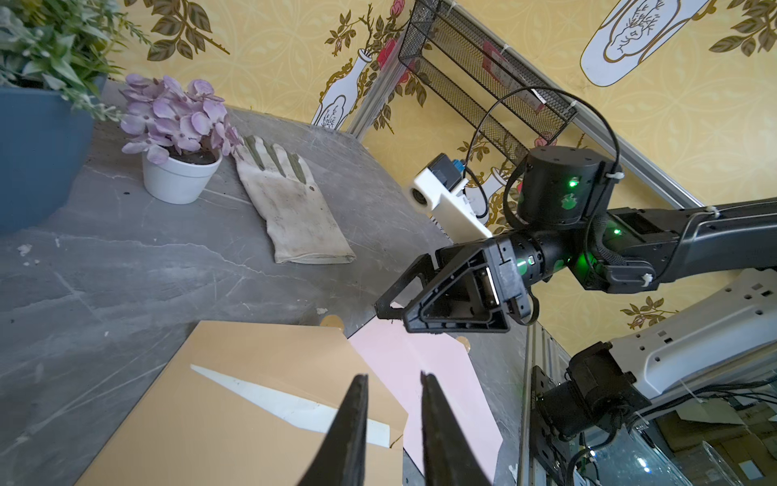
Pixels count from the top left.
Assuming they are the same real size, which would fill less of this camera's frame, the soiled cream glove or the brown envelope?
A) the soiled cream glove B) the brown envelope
A
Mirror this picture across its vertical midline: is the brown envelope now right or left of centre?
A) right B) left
A
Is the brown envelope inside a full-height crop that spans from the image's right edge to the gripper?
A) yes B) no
B
